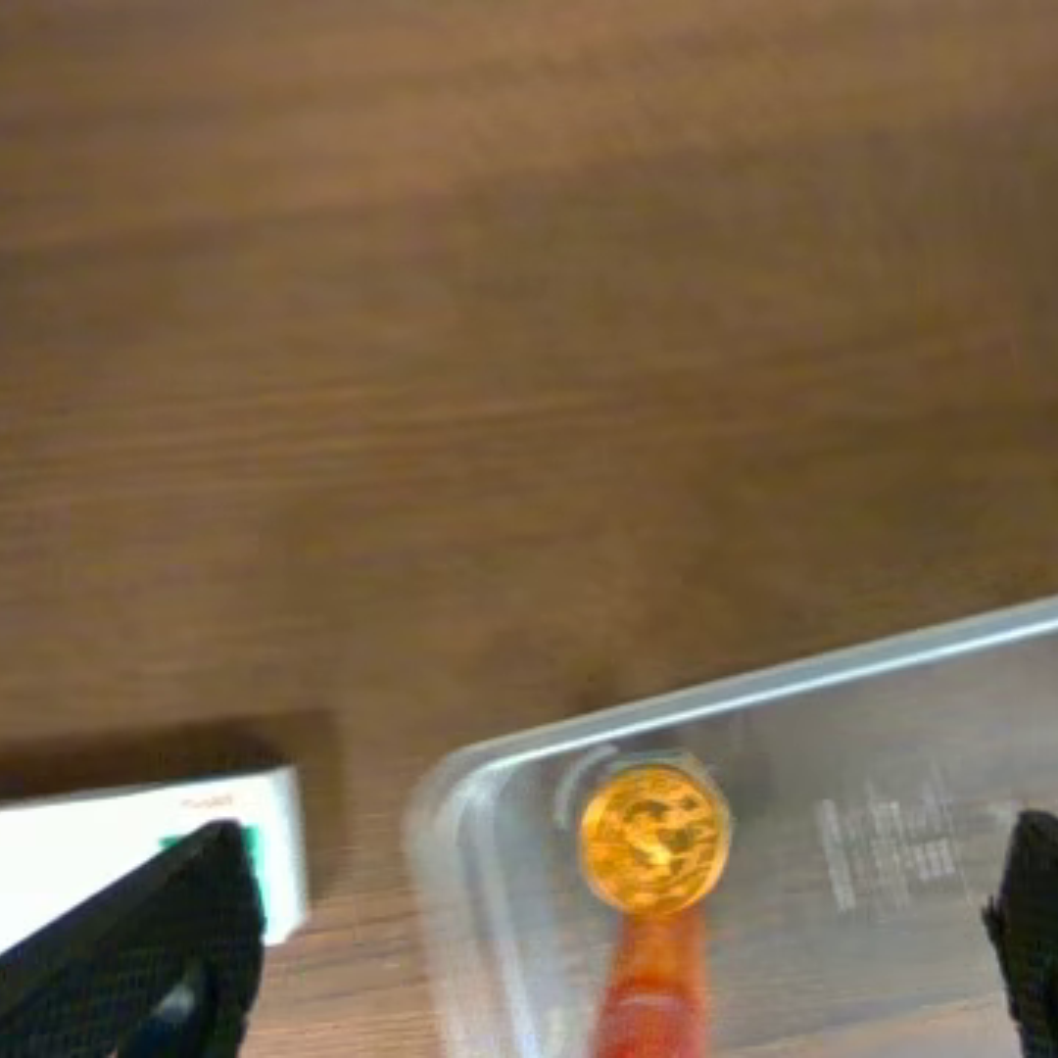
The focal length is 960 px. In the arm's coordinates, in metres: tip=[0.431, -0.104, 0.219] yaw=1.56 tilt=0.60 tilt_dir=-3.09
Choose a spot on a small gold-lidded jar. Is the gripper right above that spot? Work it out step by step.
Small gold-lidded jar: pixel (656, 821)
Where the gripper would land: (665, 729)
Offset right in the image ≈ -0.002 m
Offset up in the image ≈ -0.022 m
Image right, in the arm's axes = (cos(yaw), sin(yaw)) = (cos(1.56), sin(1.56)) = (0.011, 1.000)
Image up, in the arm's axes = (-sin(yaw), cos(yaw)) = (-1.000, 0.011)
Move = offset right · image right + offset up · image up = -0.002 · (0.011, 1.000) + (-0.022) · (-1.000, 0.011) = (0.022, -0.002) m
New position = tip + move = (0.431, -0.104) + (0.022, -0.002) = (0.453, -0.106) m
Distance to move = √(0.022² + (-0.002)²) = 0.022 m
Lined up (within 0.02 m)? 0.022 ≥ 0.02, so no
